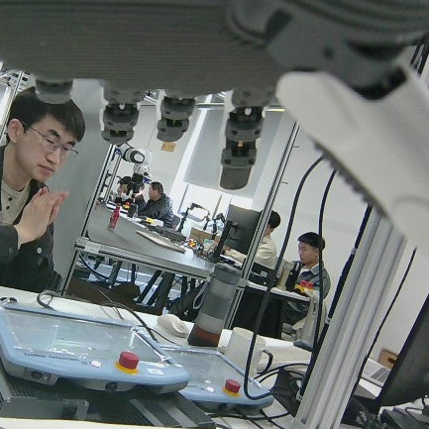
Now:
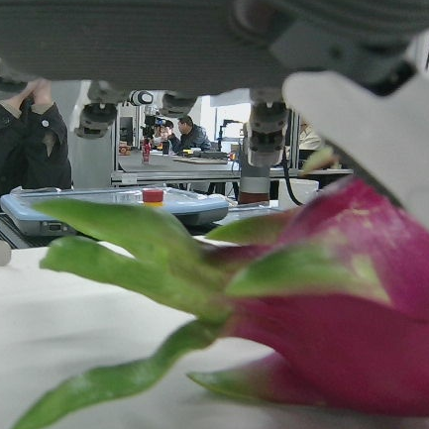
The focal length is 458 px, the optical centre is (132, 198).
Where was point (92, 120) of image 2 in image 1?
moved
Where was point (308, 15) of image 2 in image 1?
on the gripper
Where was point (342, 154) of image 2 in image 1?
on the gripper
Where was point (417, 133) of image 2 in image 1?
moved
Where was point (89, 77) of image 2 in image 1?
on the gripper
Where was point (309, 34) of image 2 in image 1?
on the gripper
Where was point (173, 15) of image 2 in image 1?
on the gripper
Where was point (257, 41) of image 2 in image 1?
on the gripper
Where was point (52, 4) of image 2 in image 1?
on the gripper
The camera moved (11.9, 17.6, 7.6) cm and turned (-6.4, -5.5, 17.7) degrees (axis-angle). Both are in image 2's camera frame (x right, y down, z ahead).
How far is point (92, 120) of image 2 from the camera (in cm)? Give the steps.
In image 1: it moved, so can't triangulate
Depth by eye: about 20.8 cm
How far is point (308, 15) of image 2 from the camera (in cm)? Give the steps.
In image 1: it moves with the camera, so can't triangulate
Depth by eye: about 6.7 cm
